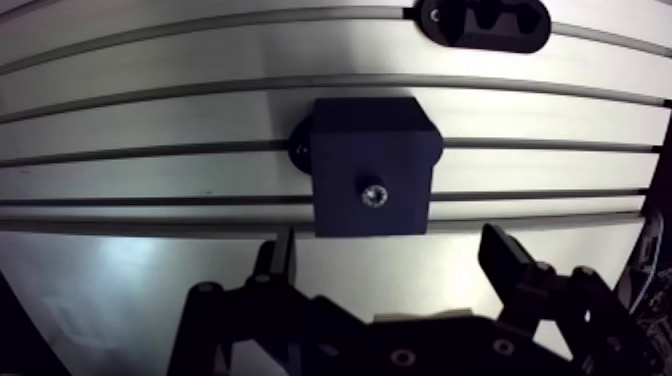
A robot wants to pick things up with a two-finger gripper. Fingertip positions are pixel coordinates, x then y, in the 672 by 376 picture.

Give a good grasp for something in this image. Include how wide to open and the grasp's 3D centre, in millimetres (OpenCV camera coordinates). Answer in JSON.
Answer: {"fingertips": [[302, 171], [437, 168]], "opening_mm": 90, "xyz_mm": [32, -15, 251]}

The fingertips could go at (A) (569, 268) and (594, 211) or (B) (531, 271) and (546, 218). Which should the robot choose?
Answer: A

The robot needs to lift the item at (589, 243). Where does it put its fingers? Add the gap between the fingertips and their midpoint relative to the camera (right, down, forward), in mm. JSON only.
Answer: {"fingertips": [[569, 267], [594, 212]], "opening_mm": 71, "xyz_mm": [271, 51, 330]}

